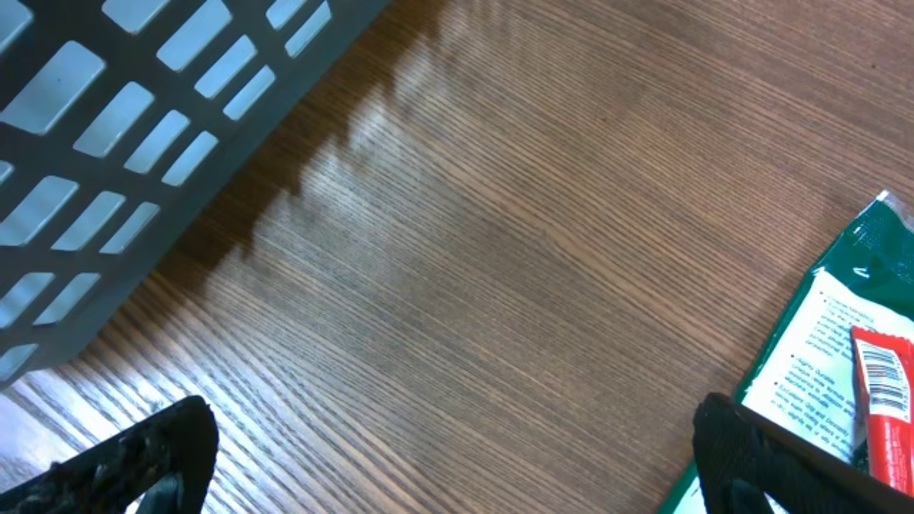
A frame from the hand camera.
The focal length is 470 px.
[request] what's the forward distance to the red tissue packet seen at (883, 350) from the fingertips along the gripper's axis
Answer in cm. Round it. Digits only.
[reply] 9
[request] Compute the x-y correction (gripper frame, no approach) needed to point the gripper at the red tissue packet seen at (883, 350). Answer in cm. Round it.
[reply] 19 to the right, 5 down
